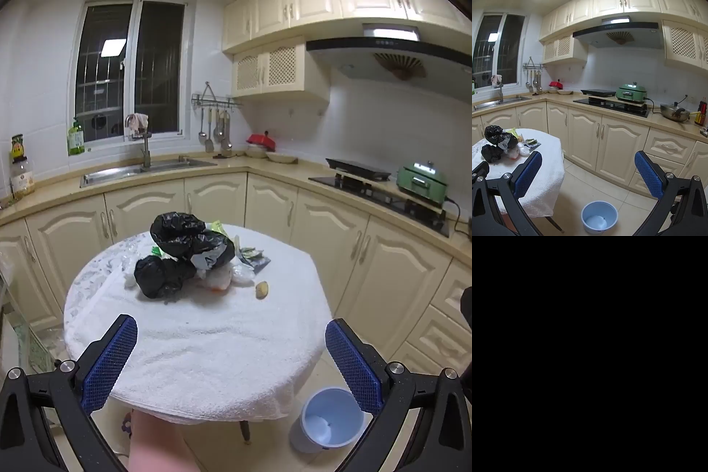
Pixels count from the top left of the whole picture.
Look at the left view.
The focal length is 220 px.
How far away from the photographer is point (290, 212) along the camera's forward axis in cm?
121.0

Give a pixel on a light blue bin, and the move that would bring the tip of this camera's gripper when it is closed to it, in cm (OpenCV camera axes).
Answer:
(329, 421), offset (41.4, 72.4, 53.4)

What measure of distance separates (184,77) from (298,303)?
1.794 m

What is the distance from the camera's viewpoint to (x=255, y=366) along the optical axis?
0.911 ft

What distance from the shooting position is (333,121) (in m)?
1.351

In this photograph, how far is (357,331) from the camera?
0.987 metres

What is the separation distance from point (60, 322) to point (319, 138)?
210.8 centimetres

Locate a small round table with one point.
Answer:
(192, 348)

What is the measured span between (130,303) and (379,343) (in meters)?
1.122

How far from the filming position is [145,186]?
1085 millimetres

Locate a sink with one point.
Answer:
[143, 170]

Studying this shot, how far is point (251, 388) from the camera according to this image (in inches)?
9.59

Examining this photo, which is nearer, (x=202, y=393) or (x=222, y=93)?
(x=202, y=393)

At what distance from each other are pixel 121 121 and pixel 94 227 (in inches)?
35.23

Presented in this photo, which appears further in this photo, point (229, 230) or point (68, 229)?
point (68, 229)

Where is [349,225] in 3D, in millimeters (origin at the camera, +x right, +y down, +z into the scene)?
(509, -56, 933)

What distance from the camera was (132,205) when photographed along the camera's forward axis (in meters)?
1.083

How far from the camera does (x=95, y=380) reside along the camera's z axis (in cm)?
5.9

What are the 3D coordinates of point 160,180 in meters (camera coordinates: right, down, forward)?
(-0.387, -0.294, 1.111)

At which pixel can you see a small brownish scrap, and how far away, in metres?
(261, 289), 0.446 metres

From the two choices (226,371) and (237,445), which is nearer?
(226,371)
